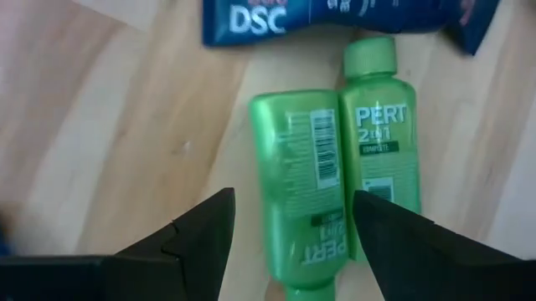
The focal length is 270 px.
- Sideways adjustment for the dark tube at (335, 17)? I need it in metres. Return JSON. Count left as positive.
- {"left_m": -0.015}
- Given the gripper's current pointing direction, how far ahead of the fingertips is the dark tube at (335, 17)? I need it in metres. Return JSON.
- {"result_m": 0.020}
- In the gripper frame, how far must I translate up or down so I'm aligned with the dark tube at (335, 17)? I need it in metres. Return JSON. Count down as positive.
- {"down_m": -0.069}
